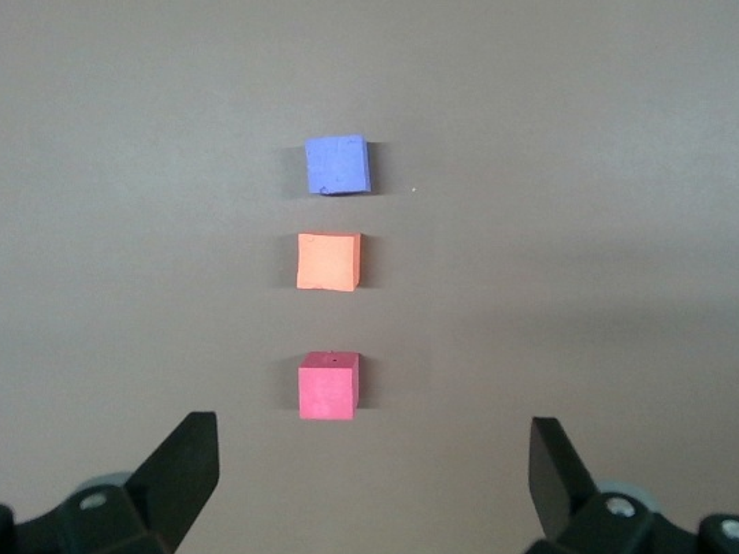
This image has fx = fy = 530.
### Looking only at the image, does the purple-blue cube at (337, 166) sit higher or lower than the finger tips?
higher

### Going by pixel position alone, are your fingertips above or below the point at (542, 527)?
above

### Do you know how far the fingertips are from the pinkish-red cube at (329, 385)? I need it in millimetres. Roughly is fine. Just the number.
434

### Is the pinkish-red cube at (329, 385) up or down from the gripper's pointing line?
down

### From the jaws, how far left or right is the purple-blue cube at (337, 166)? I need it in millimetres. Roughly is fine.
left by 65

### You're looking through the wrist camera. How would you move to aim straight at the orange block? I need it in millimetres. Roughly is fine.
left by 74; up by 12

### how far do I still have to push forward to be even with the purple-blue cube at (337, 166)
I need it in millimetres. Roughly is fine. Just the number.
408

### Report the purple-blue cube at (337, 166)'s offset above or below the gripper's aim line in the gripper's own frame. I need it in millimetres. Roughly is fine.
up by 112

